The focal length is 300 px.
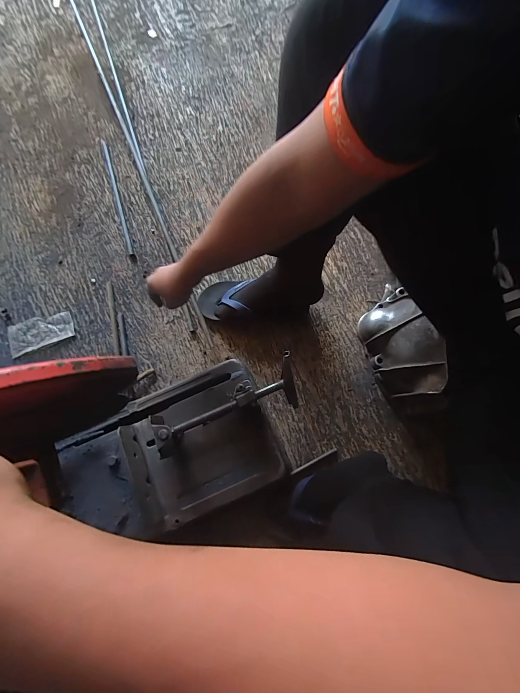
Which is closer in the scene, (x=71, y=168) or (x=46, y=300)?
(x=46, y=300)

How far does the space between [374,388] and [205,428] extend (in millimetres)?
374

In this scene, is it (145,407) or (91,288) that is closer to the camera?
(145,407)

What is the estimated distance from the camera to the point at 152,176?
0.786 m

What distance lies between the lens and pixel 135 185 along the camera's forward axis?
0.779 metres

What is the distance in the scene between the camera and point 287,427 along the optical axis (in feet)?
2.076

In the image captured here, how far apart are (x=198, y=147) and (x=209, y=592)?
0.936 metres

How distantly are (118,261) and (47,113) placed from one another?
487 mm

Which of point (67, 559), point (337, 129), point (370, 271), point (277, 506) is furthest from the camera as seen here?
point (370, 271)

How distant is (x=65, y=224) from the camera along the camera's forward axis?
2.488 ft

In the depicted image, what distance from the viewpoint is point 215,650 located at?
95 millimetres

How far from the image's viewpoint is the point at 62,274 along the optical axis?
72.9cm

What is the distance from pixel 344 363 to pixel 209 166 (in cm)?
61.8

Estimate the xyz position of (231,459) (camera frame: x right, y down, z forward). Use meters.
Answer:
(-0.051, 0.219, 0.560)

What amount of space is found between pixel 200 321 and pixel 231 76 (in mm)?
721

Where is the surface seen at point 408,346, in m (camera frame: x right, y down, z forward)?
(0.288, 0.002, 0.556)

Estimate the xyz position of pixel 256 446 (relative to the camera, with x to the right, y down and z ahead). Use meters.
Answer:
(-0.005, 0.195, 0.562)

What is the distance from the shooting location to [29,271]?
0.733m

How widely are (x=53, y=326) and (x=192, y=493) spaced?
49.9 cm

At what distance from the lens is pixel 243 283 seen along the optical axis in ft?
2.187

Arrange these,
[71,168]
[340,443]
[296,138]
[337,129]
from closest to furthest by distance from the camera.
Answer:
[337,129], [296,138], [340,443], [71,168]

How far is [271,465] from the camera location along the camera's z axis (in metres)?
0.552

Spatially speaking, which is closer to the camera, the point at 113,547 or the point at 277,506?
the point at 113,547
